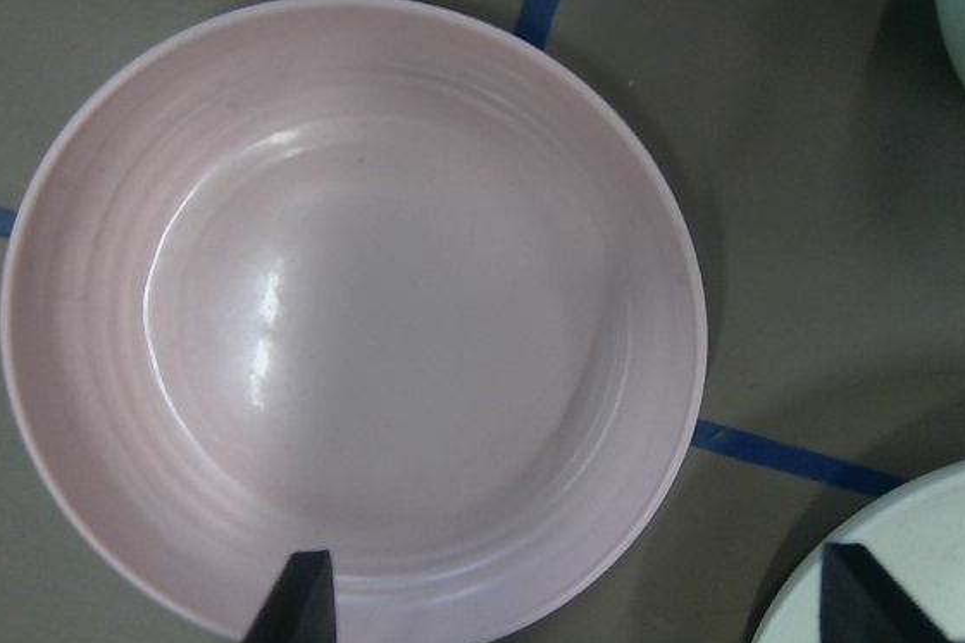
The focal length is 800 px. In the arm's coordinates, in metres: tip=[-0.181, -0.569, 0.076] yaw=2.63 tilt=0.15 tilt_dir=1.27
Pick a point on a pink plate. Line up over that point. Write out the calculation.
Pink plate: at (354, 293)
Going straight down, the gripper lands at: (541, 396)
Gap right in the image ≈ -0.055 m
Gap up in the image ≈ 0.033 m
Image right, in the arm's axes = (cos(yaw), sin(yaw)) = (cos(2.63), sin(2.63)) = (-0.872, 0.490)
Image up, in the arm's axes = (-sin(yaw), cos(yaw)) = (-0.490, -0.872)
Move = gap right · image right + gap up · image up = -0.055 · (-0.872, 0.490) + 0.033 · (-0.490, -0.872) = (0.032, -0.056) m
Goal = tip + move = (-0.181, -0.569) + (0.032, -0.056) = (-0.149, -0.625) m
Distance to move = √(0.032² + (-0.056)²) = 0.064 m
Lined up to begin with (within 0.02 m)? 0.064 ≥ 0.02, so no
